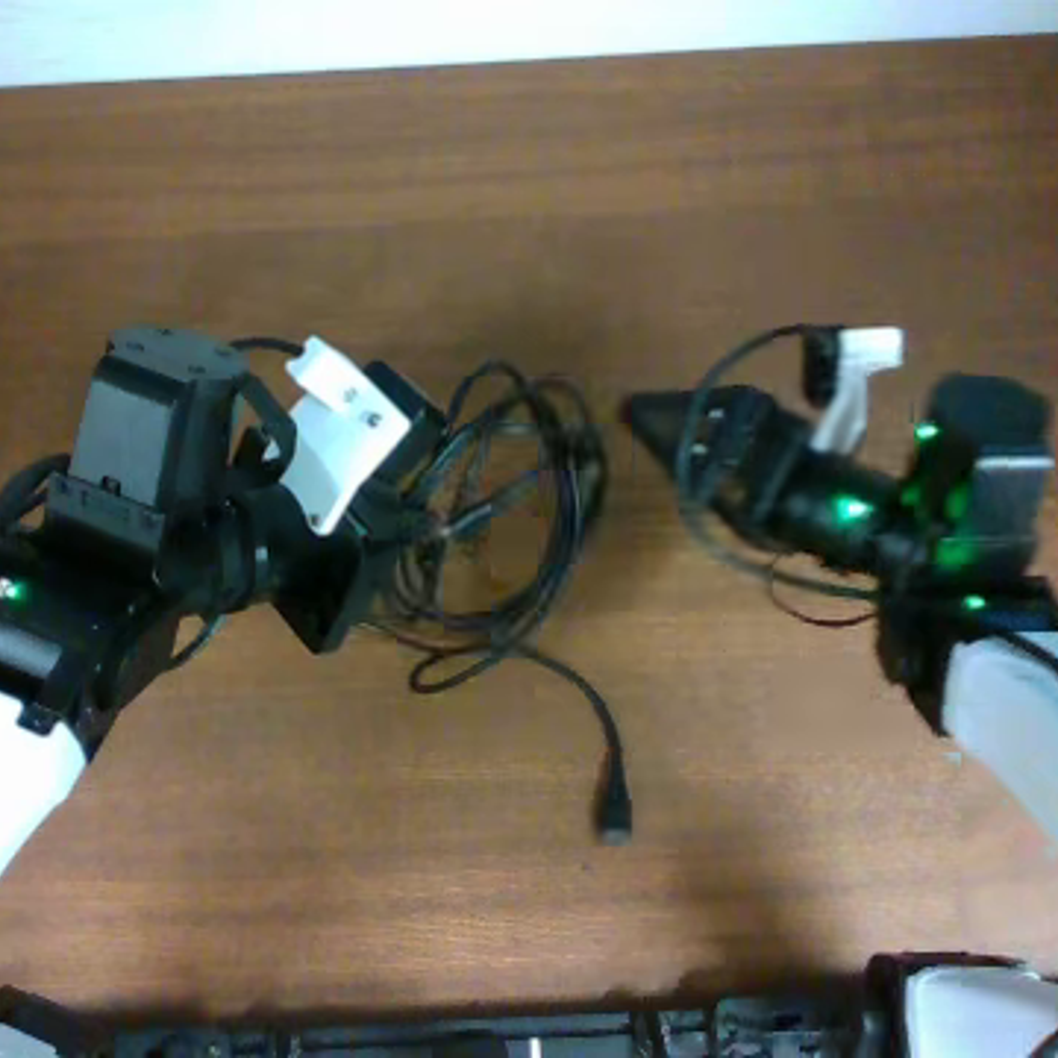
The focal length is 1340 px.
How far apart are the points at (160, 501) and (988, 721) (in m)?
0.377
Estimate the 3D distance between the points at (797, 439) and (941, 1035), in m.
0.304
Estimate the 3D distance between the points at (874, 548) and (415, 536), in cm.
24.7
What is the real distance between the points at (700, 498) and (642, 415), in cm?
6.7
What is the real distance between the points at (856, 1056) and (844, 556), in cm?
26.6
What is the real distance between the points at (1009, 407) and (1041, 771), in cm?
19.3
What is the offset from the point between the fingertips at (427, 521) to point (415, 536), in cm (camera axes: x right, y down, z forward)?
-0.6, 0.8, -0.7
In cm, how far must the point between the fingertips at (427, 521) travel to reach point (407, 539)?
1.9
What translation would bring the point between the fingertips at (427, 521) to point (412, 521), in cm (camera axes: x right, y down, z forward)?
-0.8, 0.0, -2.2
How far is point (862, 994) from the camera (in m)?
0.709
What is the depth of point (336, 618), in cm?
61.1
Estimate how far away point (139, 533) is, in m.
0.523
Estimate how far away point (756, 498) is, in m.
0.720
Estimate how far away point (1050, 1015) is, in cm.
54.5
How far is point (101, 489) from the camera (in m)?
0.521
